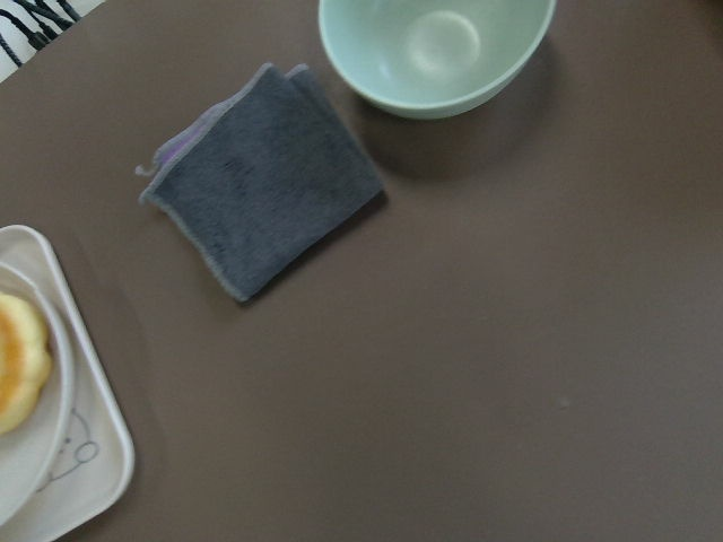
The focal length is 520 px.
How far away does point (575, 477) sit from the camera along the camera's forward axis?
295mm

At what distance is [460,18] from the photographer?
1.125 feet

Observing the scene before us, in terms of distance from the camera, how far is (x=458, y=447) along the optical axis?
1.020 ft

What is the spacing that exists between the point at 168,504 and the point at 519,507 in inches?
8.84

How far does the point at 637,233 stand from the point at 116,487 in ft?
1.214

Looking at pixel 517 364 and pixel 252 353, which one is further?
pixel 252 353

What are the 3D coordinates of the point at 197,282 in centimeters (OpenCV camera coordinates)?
(-11.6, 0.9, 36.6)

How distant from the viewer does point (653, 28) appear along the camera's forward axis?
320 millimetres

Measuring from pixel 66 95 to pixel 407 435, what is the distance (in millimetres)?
371

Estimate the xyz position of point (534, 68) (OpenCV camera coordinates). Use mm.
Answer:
(110, -128, 333)

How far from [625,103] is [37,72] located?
0.445 meters

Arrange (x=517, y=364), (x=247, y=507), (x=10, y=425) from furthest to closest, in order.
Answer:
(x=10, y=425)
(x=247, y=507)
(x=517, y=364)

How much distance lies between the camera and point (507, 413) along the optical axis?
30.8cm

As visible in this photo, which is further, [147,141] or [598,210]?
[147,141]

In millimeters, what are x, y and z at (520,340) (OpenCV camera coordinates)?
(94, 42, 312)

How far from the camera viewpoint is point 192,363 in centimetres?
35.8

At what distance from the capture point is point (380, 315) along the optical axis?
333mm

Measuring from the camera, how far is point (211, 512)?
33.9 cm

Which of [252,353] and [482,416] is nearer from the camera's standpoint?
[482,416]

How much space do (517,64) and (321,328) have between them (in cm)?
19.7

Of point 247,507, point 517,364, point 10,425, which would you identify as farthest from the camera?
point 10,425

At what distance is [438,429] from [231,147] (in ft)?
0.754

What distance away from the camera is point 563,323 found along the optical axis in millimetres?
308
